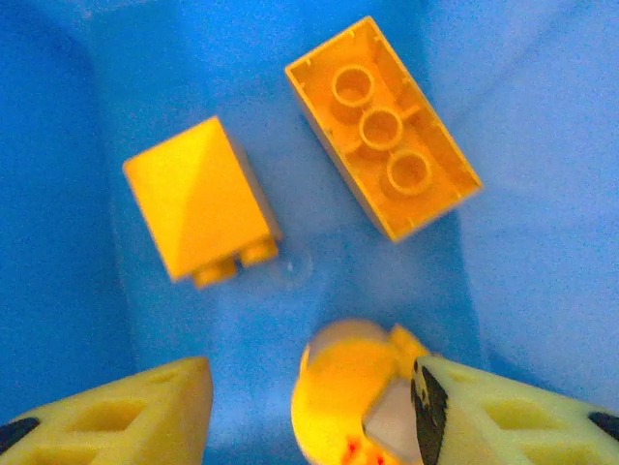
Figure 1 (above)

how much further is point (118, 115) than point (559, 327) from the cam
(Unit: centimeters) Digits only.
6.0

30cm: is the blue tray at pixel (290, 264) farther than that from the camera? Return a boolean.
false

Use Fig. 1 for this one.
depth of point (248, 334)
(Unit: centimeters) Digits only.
13.9

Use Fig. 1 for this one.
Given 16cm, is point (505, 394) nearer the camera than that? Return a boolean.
true

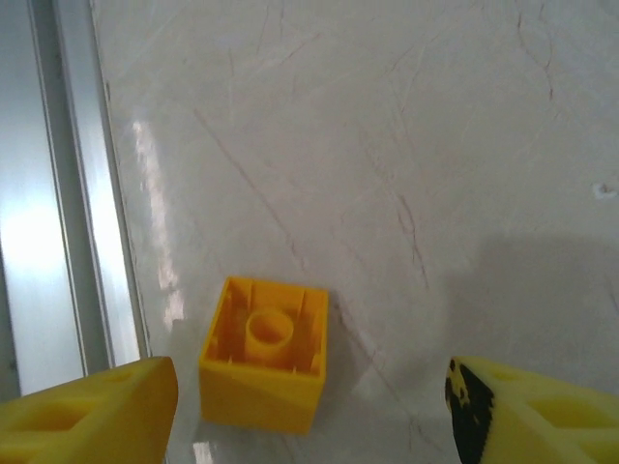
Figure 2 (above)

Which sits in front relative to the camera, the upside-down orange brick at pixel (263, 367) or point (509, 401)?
point (509, 401)

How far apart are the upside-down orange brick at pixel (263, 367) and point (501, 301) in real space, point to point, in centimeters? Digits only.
8.2

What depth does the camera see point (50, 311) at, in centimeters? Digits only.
12.1

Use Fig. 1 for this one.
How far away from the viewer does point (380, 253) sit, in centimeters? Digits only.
13.7

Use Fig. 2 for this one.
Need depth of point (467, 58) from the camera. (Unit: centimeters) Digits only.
13.4

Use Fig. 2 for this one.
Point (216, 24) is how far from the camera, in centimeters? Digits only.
13.2

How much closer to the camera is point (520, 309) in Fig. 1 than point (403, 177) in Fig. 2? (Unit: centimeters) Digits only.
2.8

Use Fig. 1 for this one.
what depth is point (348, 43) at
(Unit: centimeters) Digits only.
11.8

